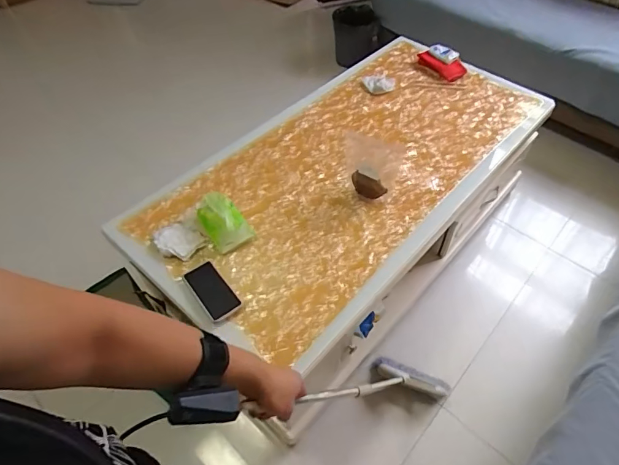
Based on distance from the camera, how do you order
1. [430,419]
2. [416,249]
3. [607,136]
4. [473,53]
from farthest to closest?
1. [473,53]
2. [607,136]
3. [430,419]
4. [416,249]

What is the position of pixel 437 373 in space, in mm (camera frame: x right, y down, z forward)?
(410, 451, 1335)

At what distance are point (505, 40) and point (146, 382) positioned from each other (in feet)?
6.93

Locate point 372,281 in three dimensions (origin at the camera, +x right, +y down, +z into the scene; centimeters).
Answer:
(15.9, 12.4, 106.2)

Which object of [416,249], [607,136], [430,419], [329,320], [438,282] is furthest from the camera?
[607,136]

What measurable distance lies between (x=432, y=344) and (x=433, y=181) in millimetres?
538

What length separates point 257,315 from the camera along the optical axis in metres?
1.00

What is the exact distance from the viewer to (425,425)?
4.113ft

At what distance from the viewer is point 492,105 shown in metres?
1.48

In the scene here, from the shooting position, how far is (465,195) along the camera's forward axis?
4.007ft

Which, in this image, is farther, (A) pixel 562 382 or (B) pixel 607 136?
(B) pixel 607 136

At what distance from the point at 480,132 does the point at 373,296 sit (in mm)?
733

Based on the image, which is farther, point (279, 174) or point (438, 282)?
point (438, 282)

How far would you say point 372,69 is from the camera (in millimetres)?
1606

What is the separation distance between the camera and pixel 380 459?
121.8 centimetres

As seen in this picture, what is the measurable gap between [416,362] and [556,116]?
129.3 cm

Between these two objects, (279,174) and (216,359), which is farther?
(279,174)

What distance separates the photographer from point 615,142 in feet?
5.98

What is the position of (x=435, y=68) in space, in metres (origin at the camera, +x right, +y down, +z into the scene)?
(0.488, -0.633, 1.603)

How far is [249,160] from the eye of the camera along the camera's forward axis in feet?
4.31

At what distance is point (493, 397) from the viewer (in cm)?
126.0

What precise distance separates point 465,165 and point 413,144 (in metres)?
0.18

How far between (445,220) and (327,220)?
33.9cm
